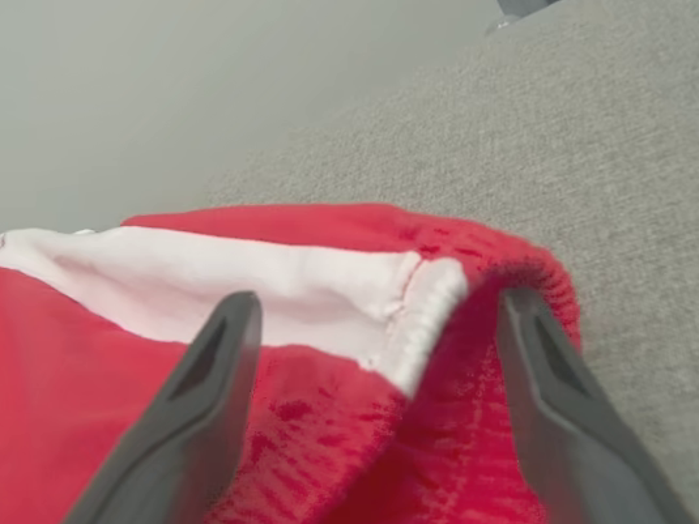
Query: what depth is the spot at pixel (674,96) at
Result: 159 millimetres
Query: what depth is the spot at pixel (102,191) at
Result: 716 millimetres
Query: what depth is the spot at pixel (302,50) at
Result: 571 millimetres
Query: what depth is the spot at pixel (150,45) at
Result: 589 millimetres
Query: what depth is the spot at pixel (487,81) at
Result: 225 millimetres
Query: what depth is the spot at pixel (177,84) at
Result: 611 millimetres
